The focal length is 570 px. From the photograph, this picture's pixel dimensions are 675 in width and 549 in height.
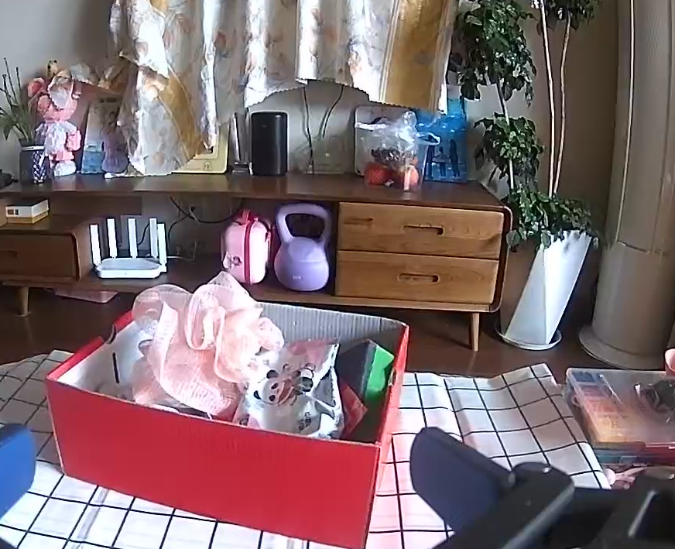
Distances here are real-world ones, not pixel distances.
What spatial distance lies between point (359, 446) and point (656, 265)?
1592 millimetres

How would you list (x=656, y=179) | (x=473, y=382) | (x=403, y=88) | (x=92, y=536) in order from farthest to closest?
(x=403, y=88), (x=656, y=179), (x=473, y=382), (x=92, y=536)

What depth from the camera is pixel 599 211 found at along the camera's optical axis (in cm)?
179.5

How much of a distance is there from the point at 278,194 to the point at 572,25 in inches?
42.82

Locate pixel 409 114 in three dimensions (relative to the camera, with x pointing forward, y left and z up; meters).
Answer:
(1.750, -0.236, 0.493)

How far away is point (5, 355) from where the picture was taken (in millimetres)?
1586

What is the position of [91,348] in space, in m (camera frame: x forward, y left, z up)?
(0.485, 0.221, -0.067)

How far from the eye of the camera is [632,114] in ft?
5.185

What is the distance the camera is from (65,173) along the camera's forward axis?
189.2 cm

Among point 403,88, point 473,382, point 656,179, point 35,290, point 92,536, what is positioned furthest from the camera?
point 35,290

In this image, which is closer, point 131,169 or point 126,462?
point 126,462

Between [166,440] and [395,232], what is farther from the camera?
[395,232]

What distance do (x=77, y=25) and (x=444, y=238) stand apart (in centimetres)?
146.6

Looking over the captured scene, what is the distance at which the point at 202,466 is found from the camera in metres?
0.409

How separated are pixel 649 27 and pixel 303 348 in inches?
62.07

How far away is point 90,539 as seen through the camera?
1.283ft

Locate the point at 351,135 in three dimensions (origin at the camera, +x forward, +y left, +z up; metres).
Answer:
(1.944, -0.055, 0.472)

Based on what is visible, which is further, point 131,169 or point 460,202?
point 131,169

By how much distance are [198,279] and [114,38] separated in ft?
2.797

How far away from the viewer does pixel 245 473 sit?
1.320 feet

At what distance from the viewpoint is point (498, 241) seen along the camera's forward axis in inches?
66.36

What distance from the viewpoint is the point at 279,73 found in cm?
175.3

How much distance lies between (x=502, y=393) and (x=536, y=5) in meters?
1.354
